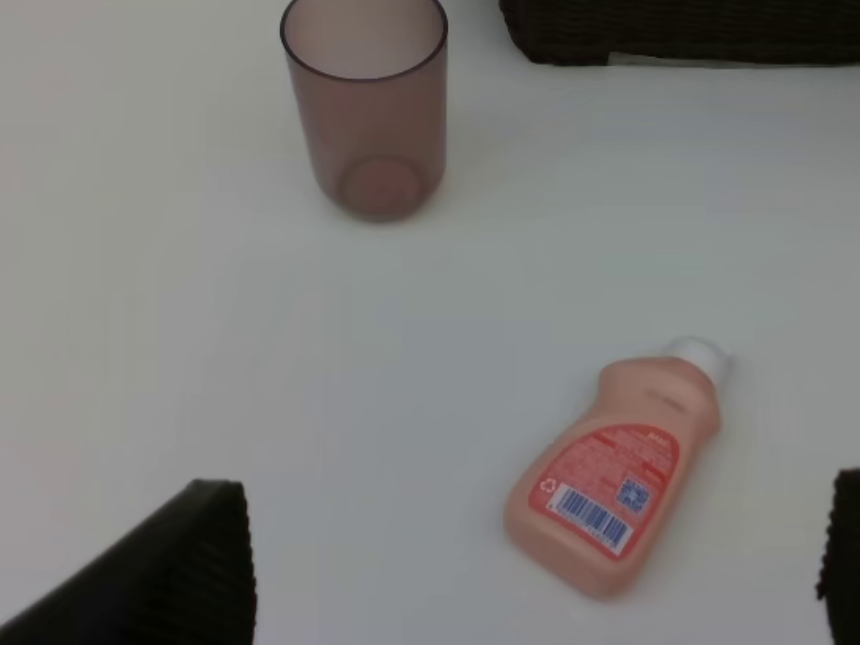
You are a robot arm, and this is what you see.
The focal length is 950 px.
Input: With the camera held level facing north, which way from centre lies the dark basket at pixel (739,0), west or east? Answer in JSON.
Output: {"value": "east"}
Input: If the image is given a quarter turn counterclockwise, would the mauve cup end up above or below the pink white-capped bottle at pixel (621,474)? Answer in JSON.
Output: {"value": "below"}
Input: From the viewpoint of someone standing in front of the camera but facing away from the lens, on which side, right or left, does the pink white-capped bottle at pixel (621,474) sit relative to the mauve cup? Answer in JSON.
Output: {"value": "right"}
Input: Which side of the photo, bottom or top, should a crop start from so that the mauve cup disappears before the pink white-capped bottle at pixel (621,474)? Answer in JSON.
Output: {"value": "top"}
